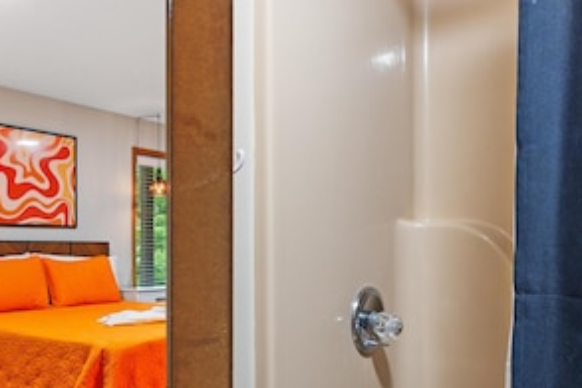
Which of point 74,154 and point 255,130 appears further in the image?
point 74,154

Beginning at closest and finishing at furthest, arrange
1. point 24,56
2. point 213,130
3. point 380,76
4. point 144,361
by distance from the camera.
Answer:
point 213,130 → point 380,76 → point 144,361 → point 24,56

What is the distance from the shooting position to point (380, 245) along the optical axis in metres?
1.37

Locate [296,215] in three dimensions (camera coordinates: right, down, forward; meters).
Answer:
(0.01, 0.05, 1.03)

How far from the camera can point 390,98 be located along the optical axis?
1.48 m

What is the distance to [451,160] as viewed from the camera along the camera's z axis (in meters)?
1.58

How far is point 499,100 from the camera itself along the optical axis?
154 cm

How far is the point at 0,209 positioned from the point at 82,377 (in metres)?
2.16

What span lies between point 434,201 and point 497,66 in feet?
1.27

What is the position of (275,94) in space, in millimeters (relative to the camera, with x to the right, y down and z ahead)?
(-37, -174, 1004)

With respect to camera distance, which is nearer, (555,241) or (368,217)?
(555,241)

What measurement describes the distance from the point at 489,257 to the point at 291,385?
78 centimetres

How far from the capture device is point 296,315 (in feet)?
3.23

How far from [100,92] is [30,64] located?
0.66m

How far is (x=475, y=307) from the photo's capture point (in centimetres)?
146

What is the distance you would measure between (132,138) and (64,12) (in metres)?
2.03

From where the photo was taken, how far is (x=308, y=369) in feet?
3.27

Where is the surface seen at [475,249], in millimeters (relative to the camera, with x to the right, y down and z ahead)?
(496, 166, 1503)

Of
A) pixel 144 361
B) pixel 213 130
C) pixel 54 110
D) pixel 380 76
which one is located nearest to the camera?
pixel 213 130

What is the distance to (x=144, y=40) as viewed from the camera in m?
3.26

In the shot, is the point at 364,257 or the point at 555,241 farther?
the point at 364,257

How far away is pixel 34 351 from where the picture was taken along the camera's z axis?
248 cm

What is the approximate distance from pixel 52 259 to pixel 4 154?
0.90 meters
